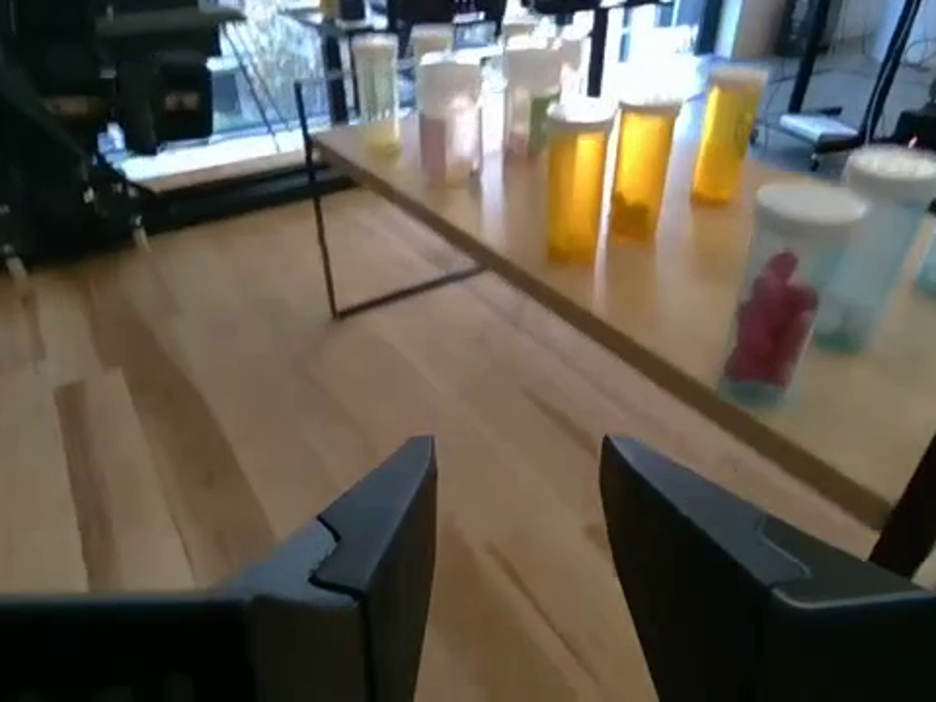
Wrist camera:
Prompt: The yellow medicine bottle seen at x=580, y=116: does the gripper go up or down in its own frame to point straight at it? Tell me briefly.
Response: The gripper should go up.

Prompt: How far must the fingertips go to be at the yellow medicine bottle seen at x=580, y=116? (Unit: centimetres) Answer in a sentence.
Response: The yellow medicine bottle seen at x=580, y=116 sits 16.2 cm from the gripper's fingertips.

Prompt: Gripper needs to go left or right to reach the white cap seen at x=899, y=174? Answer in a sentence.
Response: To line up with the white cap seen at x=899, y=174, the gripper must shift right.

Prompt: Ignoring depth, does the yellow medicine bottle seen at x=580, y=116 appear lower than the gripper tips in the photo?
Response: Nope.

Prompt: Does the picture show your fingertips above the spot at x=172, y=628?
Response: Yep.

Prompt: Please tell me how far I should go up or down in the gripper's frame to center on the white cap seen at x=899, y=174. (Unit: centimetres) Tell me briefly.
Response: It's 4.0 cm up.

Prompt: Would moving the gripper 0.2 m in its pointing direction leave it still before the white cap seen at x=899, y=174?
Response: Nope

